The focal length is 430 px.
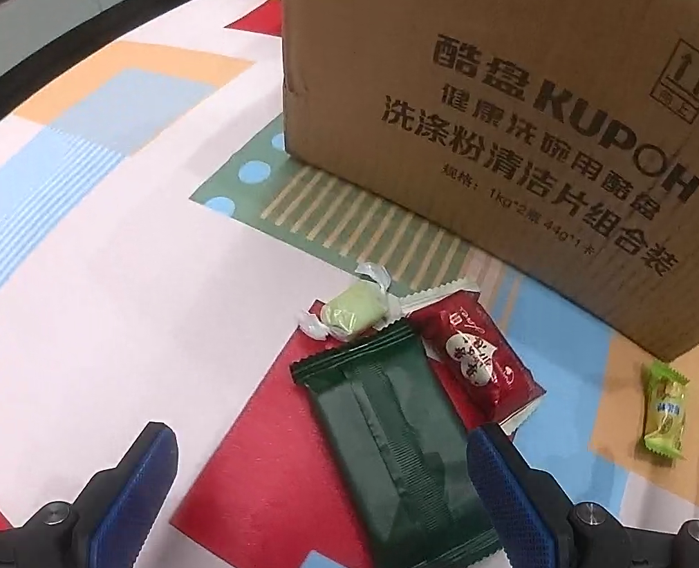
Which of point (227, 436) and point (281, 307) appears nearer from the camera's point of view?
point (227, 436)

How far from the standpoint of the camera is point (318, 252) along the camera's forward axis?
0.191 m

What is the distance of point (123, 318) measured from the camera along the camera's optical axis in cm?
16.5

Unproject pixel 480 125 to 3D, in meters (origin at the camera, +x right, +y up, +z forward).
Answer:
(0.049, 0.059, 0.146)

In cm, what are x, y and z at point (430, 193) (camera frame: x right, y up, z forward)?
(3.7, 4.1, 18.7)

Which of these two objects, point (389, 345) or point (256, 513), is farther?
point (389, 345)

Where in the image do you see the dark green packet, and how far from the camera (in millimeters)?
(397, 452), 137 millimeters

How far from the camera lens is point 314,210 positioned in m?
0.205

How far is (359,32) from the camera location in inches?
5.50

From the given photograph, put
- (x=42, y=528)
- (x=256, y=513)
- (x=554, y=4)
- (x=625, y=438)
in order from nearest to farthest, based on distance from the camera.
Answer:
(x=42, y=528) < (x=554, y=4) < (x=256, y=513) < (x=625, y=438)

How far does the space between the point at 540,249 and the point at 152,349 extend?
0.556 ft

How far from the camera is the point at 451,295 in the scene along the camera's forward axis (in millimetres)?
162

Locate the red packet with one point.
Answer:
(480, 355)

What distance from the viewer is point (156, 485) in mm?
91

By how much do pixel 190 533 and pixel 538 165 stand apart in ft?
0.598

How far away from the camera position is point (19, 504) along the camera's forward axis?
11.4cm

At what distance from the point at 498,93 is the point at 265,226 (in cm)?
11.9

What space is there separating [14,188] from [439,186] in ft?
0.828

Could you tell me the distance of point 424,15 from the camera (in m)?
0.122
